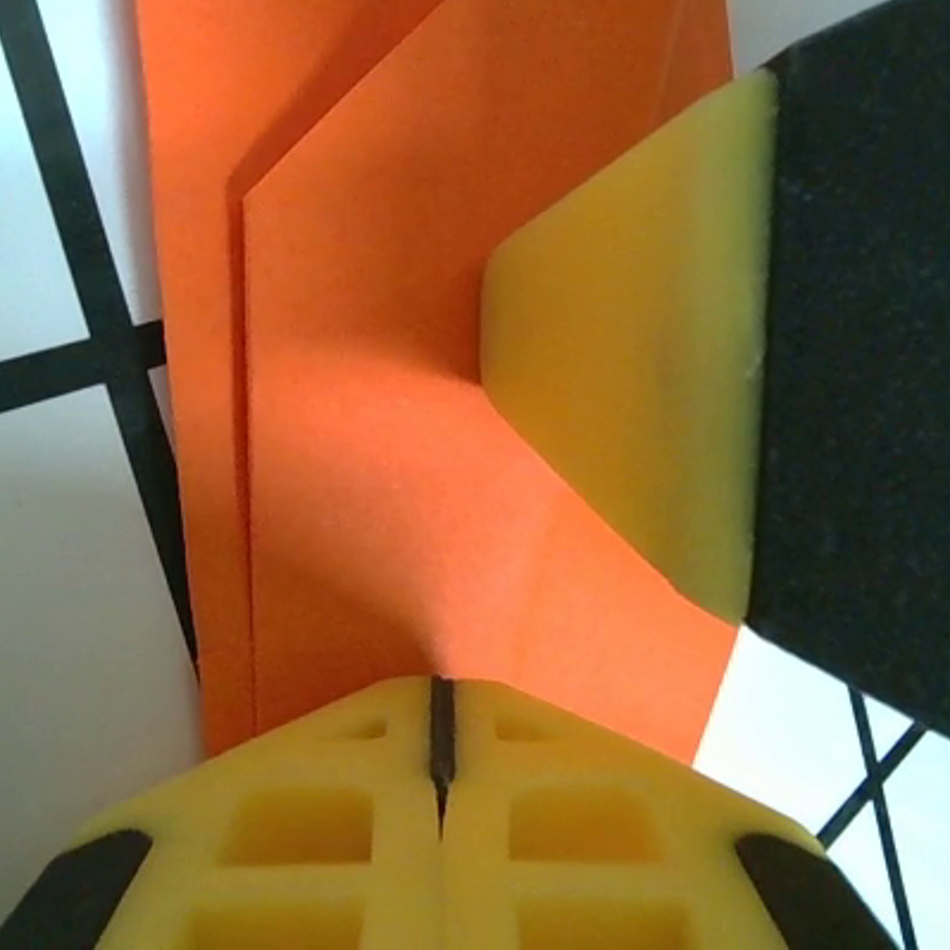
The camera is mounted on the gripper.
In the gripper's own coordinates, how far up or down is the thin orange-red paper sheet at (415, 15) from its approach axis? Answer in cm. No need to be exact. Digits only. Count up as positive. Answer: 6
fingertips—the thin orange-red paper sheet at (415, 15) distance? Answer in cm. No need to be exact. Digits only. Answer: 7
